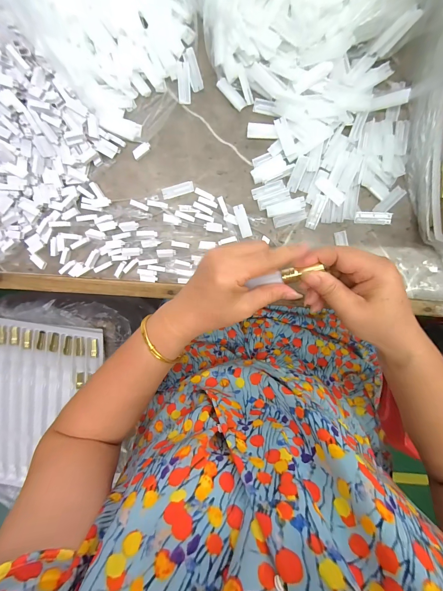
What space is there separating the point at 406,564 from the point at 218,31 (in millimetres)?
473

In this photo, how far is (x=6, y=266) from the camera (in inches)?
14.42

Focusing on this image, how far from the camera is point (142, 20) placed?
11.46 inches

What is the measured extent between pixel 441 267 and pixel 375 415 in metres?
0.218

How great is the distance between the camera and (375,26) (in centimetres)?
26.0

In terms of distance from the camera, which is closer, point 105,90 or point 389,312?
point 389,312

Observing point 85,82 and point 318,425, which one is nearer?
point 318,425

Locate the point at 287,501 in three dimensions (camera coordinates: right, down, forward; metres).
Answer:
(0.042, 0.132, 0.166)

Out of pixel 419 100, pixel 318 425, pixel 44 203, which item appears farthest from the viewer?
pixel 44 203

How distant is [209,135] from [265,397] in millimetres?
317

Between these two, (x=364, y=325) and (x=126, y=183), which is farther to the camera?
(x=126, y=183)

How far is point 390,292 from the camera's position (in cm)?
21.5

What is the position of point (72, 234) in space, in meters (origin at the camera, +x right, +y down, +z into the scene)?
(-0.198, -0.081, 0.344)

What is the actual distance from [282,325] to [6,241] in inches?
16.00

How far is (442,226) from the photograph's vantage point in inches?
11.53

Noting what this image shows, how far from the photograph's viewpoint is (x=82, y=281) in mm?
342

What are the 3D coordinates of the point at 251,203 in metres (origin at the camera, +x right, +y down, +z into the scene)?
(0.039, -0.119, 0.334)

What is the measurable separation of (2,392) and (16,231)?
476 mm

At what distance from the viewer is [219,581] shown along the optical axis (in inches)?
5.77

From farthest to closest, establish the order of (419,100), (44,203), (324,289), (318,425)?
(44,203) → (419,100) → (324,289) → (318,425)

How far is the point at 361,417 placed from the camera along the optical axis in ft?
1.171

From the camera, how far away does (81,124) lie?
1.014ft

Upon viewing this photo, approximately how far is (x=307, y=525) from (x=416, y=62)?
0.445 meters
